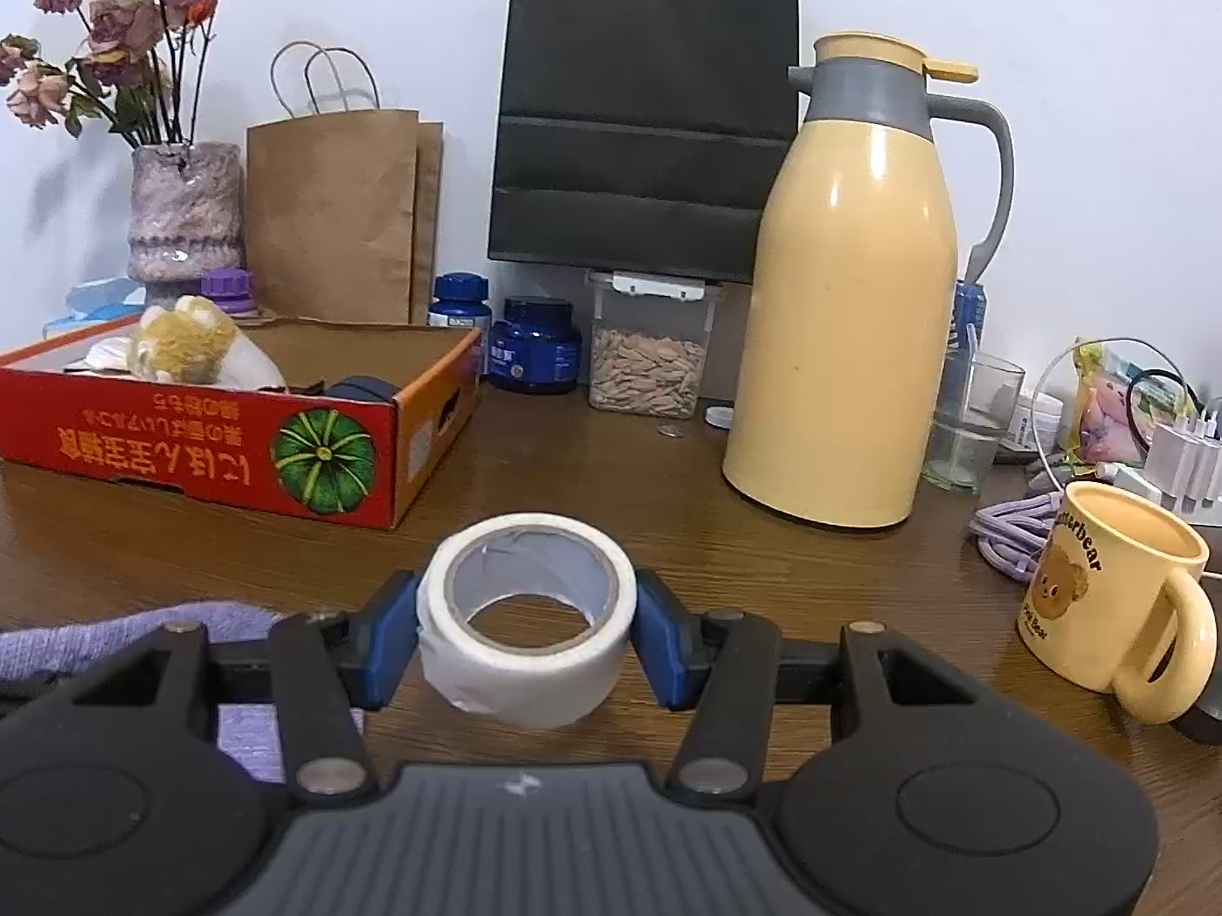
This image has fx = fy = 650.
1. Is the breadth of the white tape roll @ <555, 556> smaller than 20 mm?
No
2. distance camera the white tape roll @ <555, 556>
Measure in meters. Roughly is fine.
0.15 m
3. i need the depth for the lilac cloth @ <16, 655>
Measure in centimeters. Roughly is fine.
13 cm
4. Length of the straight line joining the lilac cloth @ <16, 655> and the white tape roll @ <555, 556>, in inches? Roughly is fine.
6 in
